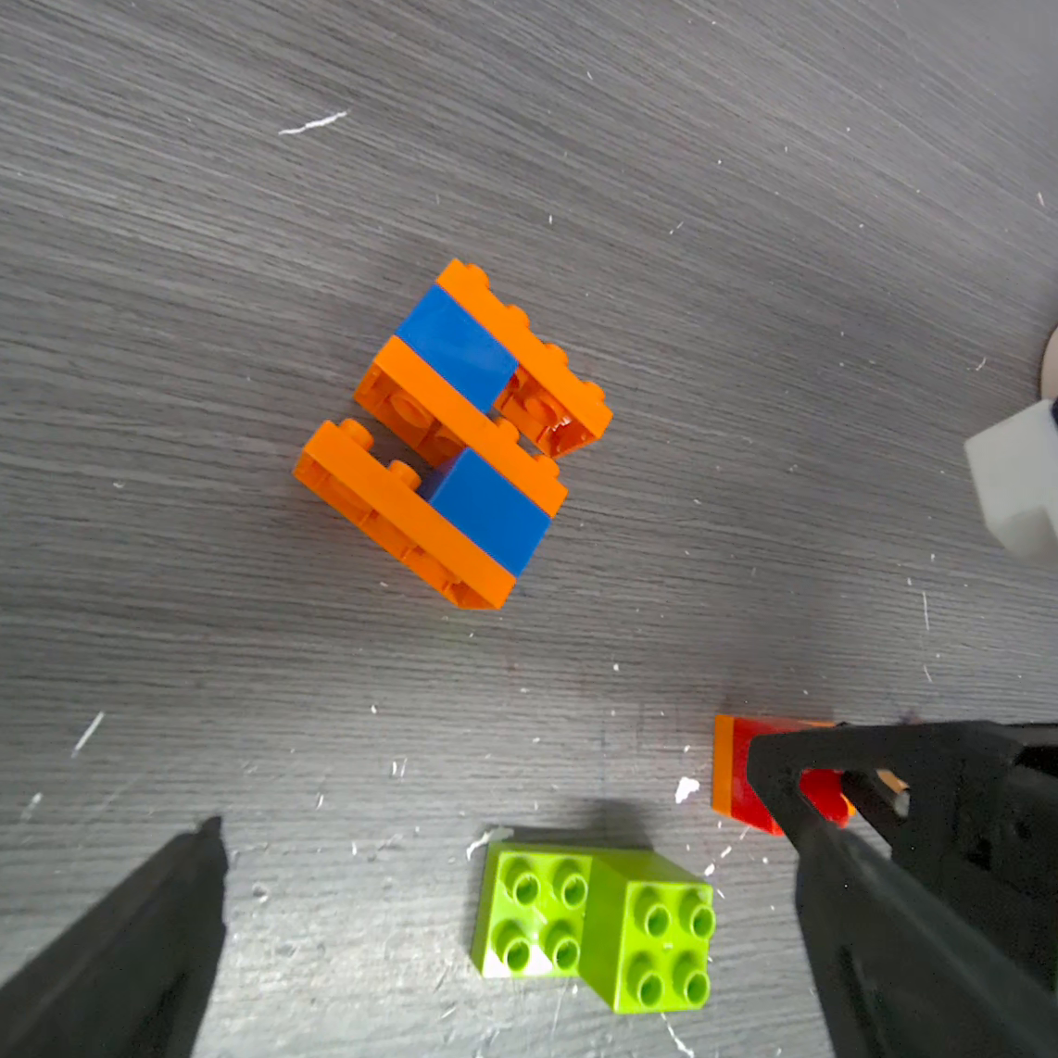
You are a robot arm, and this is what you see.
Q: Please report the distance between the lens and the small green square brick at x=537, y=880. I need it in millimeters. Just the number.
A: 180
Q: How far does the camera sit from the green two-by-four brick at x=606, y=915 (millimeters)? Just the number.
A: 180
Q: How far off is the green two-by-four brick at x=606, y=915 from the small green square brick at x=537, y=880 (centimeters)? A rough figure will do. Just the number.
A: 2
